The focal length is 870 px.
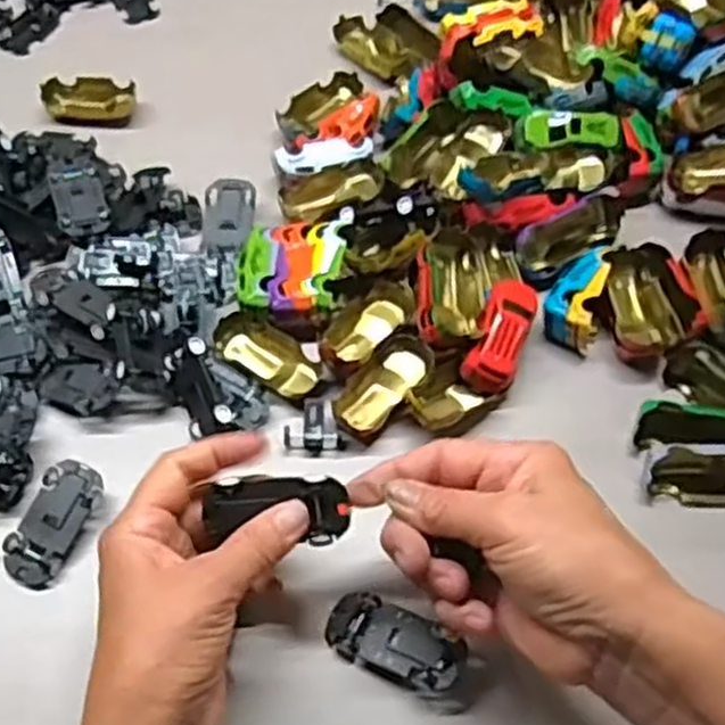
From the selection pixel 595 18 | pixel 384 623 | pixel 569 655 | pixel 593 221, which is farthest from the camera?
pixel 595 18

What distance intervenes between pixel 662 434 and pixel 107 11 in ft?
1.652

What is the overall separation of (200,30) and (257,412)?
0.342 meters

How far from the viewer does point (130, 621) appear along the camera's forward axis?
320 millimetres

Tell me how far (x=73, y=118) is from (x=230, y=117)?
0.351ft

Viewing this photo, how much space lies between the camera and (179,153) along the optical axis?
0.586 m

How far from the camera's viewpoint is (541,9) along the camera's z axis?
651mm

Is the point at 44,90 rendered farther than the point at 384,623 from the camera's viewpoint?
Yes

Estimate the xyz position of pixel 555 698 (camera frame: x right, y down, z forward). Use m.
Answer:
(0.087, 0.154, 0.398)

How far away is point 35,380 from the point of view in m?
0.469

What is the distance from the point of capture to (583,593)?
1.074ft

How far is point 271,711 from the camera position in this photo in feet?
1.278

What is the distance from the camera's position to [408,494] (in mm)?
377

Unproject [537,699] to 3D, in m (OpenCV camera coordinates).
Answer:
(0.079, 0.155, 0.398)

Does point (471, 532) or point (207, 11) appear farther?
point (207, 11)

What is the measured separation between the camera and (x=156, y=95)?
62.6 centimetres

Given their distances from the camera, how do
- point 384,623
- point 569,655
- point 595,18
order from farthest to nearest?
point 595,18 > point 384,623 > point 569,655

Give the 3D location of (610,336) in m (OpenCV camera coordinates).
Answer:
(0.137, -0.012, 0.518)

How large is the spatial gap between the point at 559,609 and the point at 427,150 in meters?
0.345

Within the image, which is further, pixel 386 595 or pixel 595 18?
pixel 595 18

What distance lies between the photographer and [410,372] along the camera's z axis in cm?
49.7

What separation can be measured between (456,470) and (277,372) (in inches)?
5.64

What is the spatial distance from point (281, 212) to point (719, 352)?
26.5 centimetres
